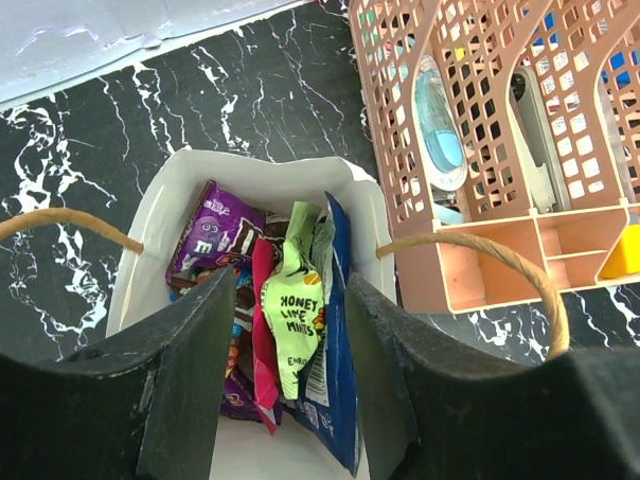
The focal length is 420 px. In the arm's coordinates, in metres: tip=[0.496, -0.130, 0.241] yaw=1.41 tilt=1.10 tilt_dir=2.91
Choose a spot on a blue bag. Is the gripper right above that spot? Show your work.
Blue bag: pixel (338, 385)
Spot straight below the gripper: (273, 293)
Gap right in the picture ≈ 0.031 m
Gap up in the picture ≈ -0.044 m
Picture right, in the arm's axes = (cos(yaw), sin(yaw)) = (cos(1.41), sin(1.41)) = (0.160, 0.987)
Picture up, in the arm's axes = (-sin(yaw), cos(yaw)) = (-0.987, 0.160)
Move = gap right · picture right + gap up · picture up = 0.031 · (0.160, 0.987) + (-0.044) · (-0.987, 0.160) = (0.048, 0.024) m
Goal = tip + move = (0.496, -0.130) + (0.048, 0.024) = (0.544, -0.106) m
Distance to move = √(0.048² + 0.024²) = 0.054 m
Lined up (within 0.02 m)? 0.054 ≥ 0.02, so no
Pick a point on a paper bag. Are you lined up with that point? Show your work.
Paper bag: pixel (163, 210)
Spot straight below the gripper: (273, 293)
Gap right in the picture ≈ -0.052 m
Gap up in the picture ≈ 0.036 m
Picture right, in the arm's axes = (cos(yaw), sin(yaw)) = (cos(1.41), sin(1.41)) = (0.160, 0.987)
Picture up, in the arm's axes = (-sin(yaw), cos(yaw)) = (-0.987, 0.160)
Move = gap right · picture right + gap up · picture up = -0.052 · (0.160, 0.987) + 0.036 · (-0.987, 0.160) = (-0.044, -0.046) m
Goal = tip + move = (0.496, -0.130) + (-0.044, -0.046) = (0.452, -0.176) m
Distance to move = √((-0.044)² + (-0.046)²) = 0.064 m
Lined up (within 0.02 m)? 0.064 ≥ 0.02, so no
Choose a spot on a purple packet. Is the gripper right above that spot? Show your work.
Purple packet: pixel (214, 242)
Spot straight below the gripper: (273, 293)
Gap right in the picture ≈ -0.031 m
Gap up in the picture ≈ 0.029 m
Picture right, in the arm's axes = (cos(yaw), sin(yaw)) = (cos(1.41), sin(1.41)) = (0.160, 0.987)
Picture up, in the arm's axes = (-sin(yaw), cos(yaw)) = (-0.987, 0.160)
Move = gap right · picture right + gap up · picture up = -0.031 · (0.160, 0.987) + 0.029 · (-0.987, 0.160) = (-0.034, -0.026) m
Goal = tip + move = (0.496, -0.130) + (-0.034, -0.026) = (0.462, -0.156) m
Distance to move = √((-0.034)² + (-0.026)²) = 0.043 m
Lined up (within 0.02 m)? 0.043 ≥ 0.02, so no
